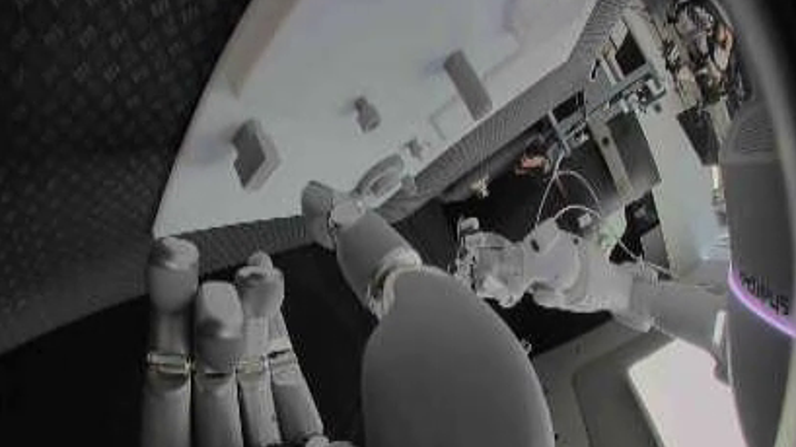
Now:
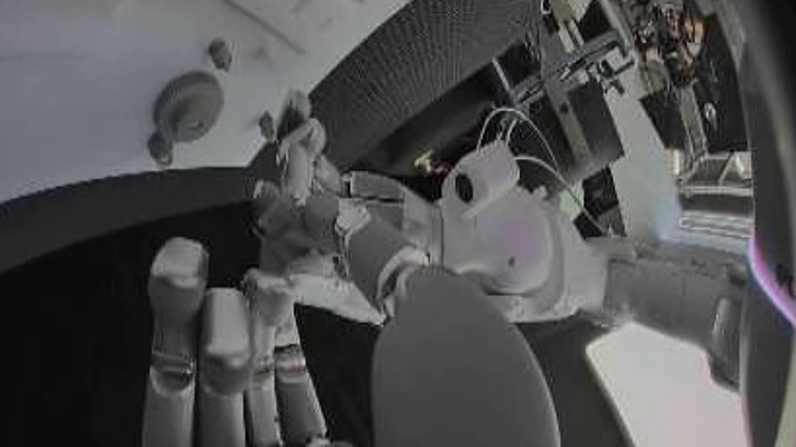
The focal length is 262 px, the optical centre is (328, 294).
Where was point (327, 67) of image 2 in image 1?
[449, 143]
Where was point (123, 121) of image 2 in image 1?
[345, 177]
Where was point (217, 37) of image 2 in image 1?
[414, 135]
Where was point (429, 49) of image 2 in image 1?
[507, 121]
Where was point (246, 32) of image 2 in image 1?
[426, 131]
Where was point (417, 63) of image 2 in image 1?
[497, 130]
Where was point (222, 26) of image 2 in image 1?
[420, 129]
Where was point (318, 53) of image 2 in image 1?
[449, 138]
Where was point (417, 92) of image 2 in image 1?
[490, 146]
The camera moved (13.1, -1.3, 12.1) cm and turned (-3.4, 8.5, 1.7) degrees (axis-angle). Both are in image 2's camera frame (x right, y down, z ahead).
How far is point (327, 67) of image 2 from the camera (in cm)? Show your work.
Match in image 1: (449, 143)
Lens distortion: too large to triangulate
Estimated depth ≈ 25.3 cm
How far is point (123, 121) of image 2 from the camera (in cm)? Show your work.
Match in image 1: (345, 177)
Lens distortion: too large to triangulate
Estimated depth ≈ 14.7 cm
